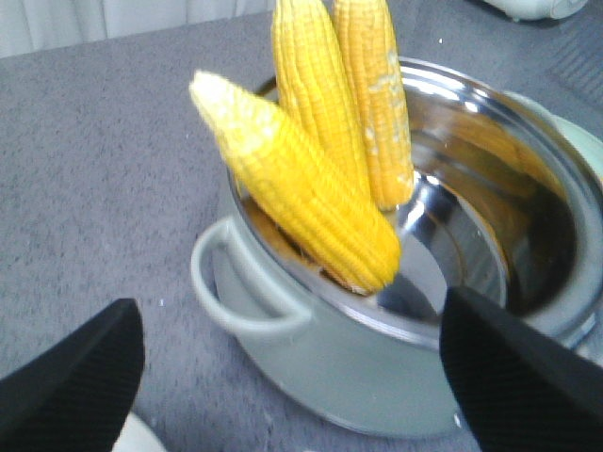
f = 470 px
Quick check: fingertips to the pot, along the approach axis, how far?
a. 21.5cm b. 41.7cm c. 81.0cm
a

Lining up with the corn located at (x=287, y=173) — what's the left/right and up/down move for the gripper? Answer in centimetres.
Left 0.1cm, then up 0.3cm

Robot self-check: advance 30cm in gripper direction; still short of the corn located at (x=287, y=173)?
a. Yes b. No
b

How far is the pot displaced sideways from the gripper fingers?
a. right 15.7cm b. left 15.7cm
a

